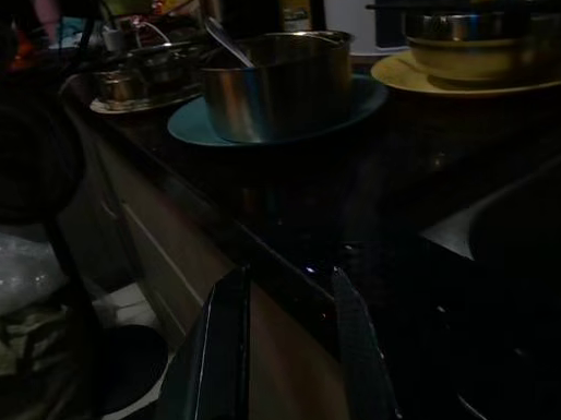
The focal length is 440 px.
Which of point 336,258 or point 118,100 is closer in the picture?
point 336,258

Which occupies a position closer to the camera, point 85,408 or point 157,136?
point 157,136

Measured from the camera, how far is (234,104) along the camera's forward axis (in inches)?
14.84

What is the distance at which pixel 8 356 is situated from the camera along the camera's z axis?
2.991 feet

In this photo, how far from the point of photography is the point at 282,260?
0.814 ft

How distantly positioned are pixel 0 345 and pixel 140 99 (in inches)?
27.91

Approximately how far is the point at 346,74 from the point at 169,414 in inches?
14.65

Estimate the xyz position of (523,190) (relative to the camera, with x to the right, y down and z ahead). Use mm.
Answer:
(186, -15, 348)

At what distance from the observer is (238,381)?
0.235 ft

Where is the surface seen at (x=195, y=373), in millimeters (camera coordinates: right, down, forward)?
(-14, 27, 72)

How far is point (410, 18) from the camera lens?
44.9cm

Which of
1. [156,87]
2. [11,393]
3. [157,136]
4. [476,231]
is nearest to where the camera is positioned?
[476,231]

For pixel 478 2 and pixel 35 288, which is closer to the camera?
pixel 478 2

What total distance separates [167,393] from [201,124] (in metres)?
0.420

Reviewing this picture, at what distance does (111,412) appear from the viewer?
108.1 cm

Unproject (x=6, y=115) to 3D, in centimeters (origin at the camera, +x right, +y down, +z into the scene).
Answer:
(-54.4, -18.8, 84.2)

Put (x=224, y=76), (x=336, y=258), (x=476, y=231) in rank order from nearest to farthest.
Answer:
(x=336, y=258) < (x=476, y=231) < (x=224, y=76)

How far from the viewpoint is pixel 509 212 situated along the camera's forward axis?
0.323 m

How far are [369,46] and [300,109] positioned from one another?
0.918 feet

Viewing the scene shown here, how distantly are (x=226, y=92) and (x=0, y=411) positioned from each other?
94.3 centimetres

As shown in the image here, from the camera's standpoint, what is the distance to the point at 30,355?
946 mm

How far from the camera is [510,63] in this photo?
15.80 inches

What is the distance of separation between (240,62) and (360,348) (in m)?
0.418
